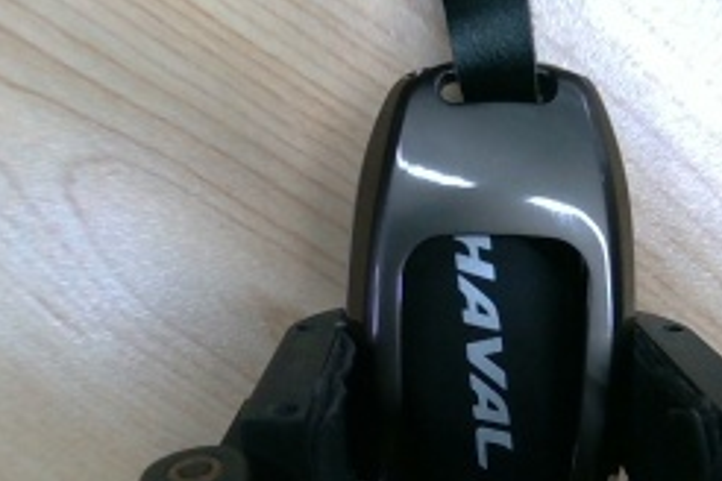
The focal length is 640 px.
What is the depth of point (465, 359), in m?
0.082
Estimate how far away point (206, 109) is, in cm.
10.7
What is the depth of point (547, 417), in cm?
8.4
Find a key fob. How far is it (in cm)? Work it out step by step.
Position in the image: (491, 247)
Endpoints: (362, 360), (614, 360)
Size in pixels = 614 - 362 = 252 px
Actual size: about 3.3 cm
Distance = focal length * actual size / size in pixels = 640 * 3.3 / 252 = 8.4 cm
